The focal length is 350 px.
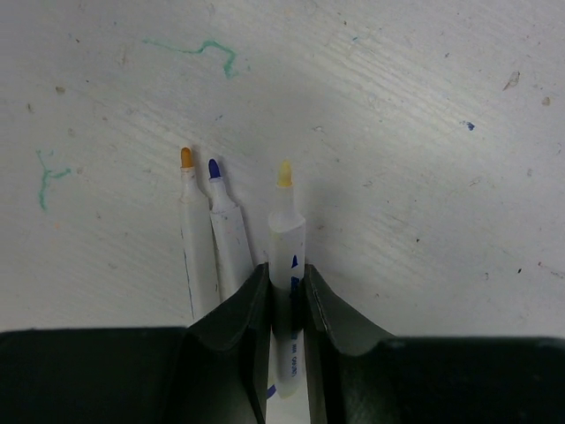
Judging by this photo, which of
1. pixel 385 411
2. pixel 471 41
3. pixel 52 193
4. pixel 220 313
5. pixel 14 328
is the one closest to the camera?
pixel 385 411

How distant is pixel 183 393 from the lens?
0.039 metres

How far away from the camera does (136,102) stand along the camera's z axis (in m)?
0.134

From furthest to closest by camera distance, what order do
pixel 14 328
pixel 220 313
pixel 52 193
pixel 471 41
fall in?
pixel 14 328, pixel 52 193, pixel 471 41, pixel 220 313

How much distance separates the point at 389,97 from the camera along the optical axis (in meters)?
0.128

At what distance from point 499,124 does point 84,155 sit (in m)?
0.164

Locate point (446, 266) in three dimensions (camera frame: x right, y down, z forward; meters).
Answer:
(0.066, 0.021, 0.146)

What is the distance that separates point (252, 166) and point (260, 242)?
0.032m

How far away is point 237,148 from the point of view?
13.7 centimetres

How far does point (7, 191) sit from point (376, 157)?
15.7 cm

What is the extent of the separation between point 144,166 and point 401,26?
11.1 centimetres

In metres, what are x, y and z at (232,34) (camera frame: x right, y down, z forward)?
(-0.021, -0.066, 0.125)

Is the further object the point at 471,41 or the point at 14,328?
the point at 14,328

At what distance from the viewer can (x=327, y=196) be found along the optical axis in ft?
0.461

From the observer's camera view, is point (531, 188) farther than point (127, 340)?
Yes

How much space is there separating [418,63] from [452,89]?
16 mm

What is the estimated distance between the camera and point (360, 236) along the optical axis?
14.5 cm

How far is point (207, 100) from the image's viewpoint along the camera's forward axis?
0.132m

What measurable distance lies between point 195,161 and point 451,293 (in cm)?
12.2

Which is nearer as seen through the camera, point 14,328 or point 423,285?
point 423,285

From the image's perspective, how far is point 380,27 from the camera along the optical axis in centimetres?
12.1

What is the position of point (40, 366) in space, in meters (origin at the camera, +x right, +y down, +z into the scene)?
(-0.027, 0.016, 0.037)

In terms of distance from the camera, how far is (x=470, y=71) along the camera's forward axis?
12.4 cm
